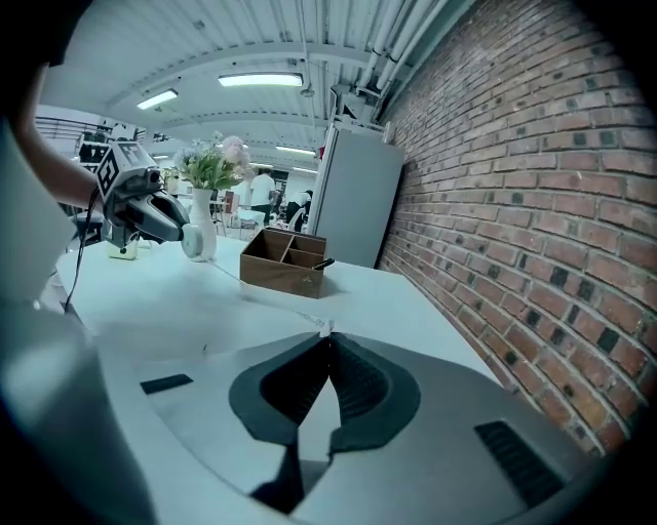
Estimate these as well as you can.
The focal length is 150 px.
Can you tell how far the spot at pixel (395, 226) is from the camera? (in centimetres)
Approximately 107.6 cm

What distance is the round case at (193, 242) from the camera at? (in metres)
Approximately 0.176 m

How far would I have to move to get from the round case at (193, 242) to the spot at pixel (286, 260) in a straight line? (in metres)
Approximately 0.217 m

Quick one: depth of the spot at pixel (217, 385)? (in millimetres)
Approximately 132 mm

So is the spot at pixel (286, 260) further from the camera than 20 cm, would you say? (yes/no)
Yes

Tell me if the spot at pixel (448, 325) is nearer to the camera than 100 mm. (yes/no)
No

